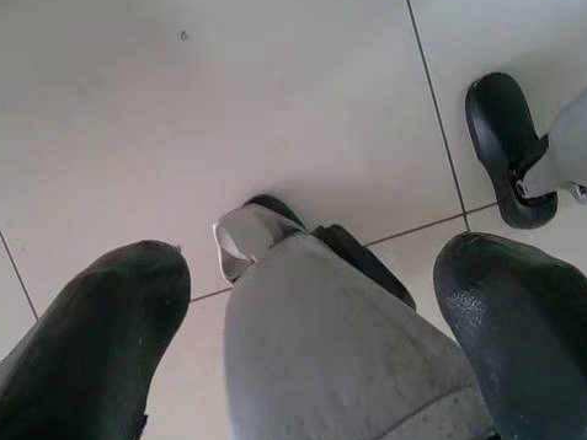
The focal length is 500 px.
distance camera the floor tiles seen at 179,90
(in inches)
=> 23.7 in
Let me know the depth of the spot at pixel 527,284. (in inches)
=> 3.0 in
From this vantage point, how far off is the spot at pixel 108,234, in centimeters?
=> 62.0 cm
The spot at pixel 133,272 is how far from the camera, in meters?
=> 0.084 m
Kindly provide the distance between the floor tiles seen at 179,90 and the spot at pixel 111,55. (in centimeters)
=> 9.1 cm
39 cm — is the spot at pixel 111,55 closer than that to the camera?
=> No
